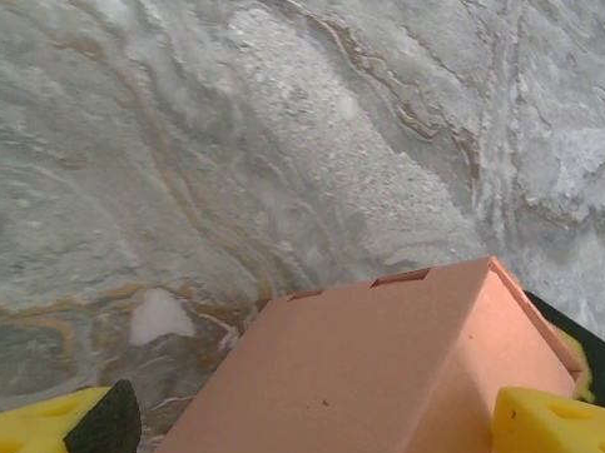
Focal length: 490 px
Measured point to point, the surface at (145, 263) and the surface at (253, 194) are 2.0 in apart.
The direct distance between the surface at (418, 4) and the surface at (454, 354) works out to 9.1 in.
The distance from the surface at (227, 192) to the surface at (535, 202) is 8.9 in.
Behind the surface at (253, 194), at a greater camera distance, sits the surface at (535, 202), by 5.1 in.
Relative to the camera, the surface at (418, 4) sits at a depth of 10.7 in.
The surface at (227, 192) lies at roughly 7.2 in from the camera.
The camera sees the surface at (145, 263) at a depth of 6.4 in.
Of the surface at (454, 354) and the surface at (243, 292), the more distant from the viewpoint is the surface at (243, 292).
